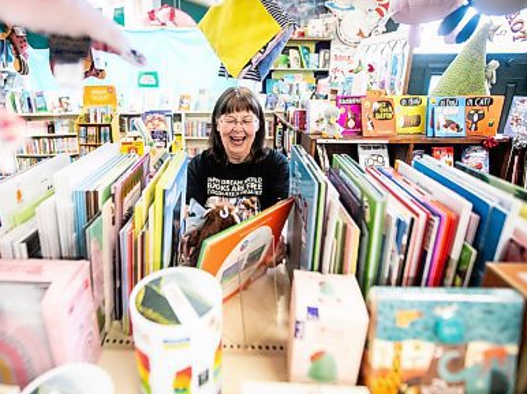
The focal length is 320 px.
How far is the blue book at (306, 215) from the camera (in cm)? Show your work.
Edges: (303, 149), (302, 269)
Physical span ~ 30.8 cm
Apparent span = sqrt((303 - 302)**2 + (269 - 149)**2) = 120 px
Distance = focal length * physical span / apparent span = 320 * 30.8 / 120 = 82.1 cm
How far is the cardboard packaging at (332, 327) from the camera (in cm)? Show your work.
Edges: (329, 274), (329, 384)
Physical span ~ 20.3 cm
Apparent span = 384 - 274 = 110 px
Distance = focal length * physical span / apparent span = 320 * 20.3 / 110 = 59.1 cm
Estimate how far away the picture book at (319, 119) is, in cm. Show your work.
Edges: (319, 99), (319, 133)
Physical span ~ 24.8 cm
Apparent span = 133 - 99 = 34 px
Distance = focal length * physical span / apparent span = 320 * 24.8 / 34 = 233.4 cm
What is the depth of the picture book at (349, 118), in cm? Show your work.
Edges: (349, 95), (349, 135)
Physical span ~ 27.7 cm
Apparent span = 135 - 95 = 40 px
Distance = focal length * physical span / apparent span = 320 * 27.7 / 40 = 221.6 cm
